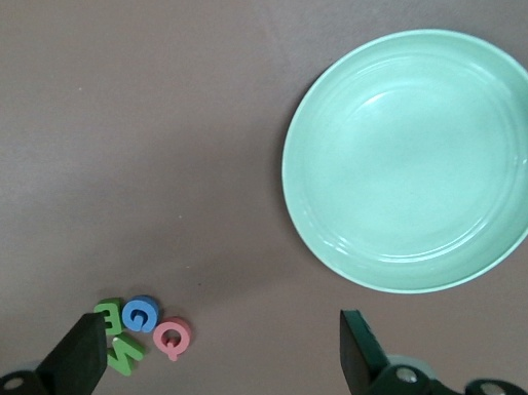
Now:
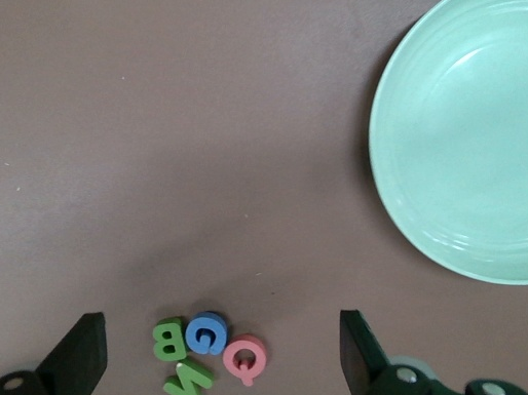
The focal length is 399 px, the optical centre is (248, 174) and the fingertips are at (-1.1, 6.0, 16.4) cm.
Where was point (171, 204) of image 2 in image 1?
[116, 201]
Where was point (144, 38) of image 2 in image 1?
[101, 56]
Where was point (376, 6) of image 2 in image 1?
[302, 47]
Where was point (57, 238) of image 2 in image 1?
[14, 222]
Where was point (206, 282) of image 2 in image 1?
[143, 270]
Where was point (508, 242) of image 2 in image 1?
[397, 257]
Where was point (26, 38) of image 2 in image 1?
out of view
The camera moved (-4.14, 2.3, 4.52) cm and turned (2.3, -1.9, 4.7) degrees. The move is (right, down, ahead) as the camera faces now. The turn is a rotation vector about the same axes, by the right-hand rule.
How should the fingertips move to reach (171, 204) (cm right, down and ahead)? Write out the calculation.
Match in image 1: (116, 201)
Lens distortion: small
With the camera's turn undone = (116, 201) rotated by (-2.3, 1.9, -4.7) degrees = (133, 227)
Shift in x = 133 - 171 = -38 px
Pixels from centre = 133 - 248 = -115 px
Depth = (focal length * move right - pixels from centre * move ahead) / shift = (399 * (-4.14) - (-115) * 4.52) / (-38) = (-1651.86 - (-519.8)) / (-38) = -1132.06 / (-38) = 29.8 cm
Right of the camera = (x - centre x) * depth / focal length = (171 - 248) * 29.8 / 399 = -5.8 cm
Down from the camera = (y - centre y) * depth / focal length = (204 - 174) * 29.8 / 399 = 2.2 cm
Offset = (right, down, depth) - fingertips = (-5.8, 2.2, 29.8) - (-1.1, 6.0, 16.4) = (-4.7, -3.8, 13.4) cm
Between the fingers? no
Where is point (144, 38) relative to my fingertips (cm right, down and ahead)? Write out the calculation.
Match in image 1: (101, 56)
Lens distortion: small
With the camera's turn undone = (101, 56) rotated by (-2.3, 1.9, -4.7) degrees = (109, 86)
Shift in y = 86 - 38 = 48 px
Pixels from centre = 86 - 174 = -88 px
Depth = (focal length * move down - pixels from centre * move ahead) / shift = (399 * 2.3 - (-88) * 4.52) / 48 = (917.7 - (-397.76)) / 48 = 1315.46 / 48 = 27.4 cm
Right of the camera = (x - centre x) * depth / focal length = (144 - 248) * 27.4 / 399 = -7.1 cm
Down from the camera = (y - centre y) * depth / focal length = (38 - 174) * 27.4 / 399 = -9.3 cm
Offset = (right, down, depth) - fingertips = (-7.1, -9.3, 27.4) - (-1.1, 6.0, 16.4) = (-6.0, -15.3, 11.0) cm
Between the fingers? no
